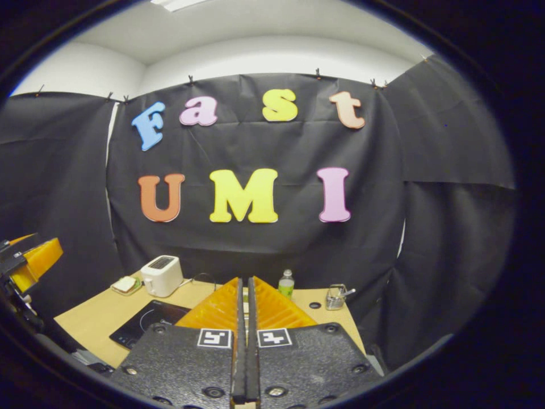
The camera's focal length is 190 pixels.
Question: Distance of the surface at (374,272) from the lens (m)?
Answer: approx. 0.878 m

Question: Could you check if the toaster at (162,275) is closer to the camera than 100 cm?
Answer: yes

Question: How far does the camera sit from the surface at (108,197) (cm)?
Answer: approx. 72.5 cm

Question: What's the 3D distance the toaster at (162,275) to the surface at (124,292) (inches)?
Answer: approx. 9.0 in

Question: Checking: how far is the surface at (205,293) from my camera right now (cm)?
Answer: approx. 70.1 cm

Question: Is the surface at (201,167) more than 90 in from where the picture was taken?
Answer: no

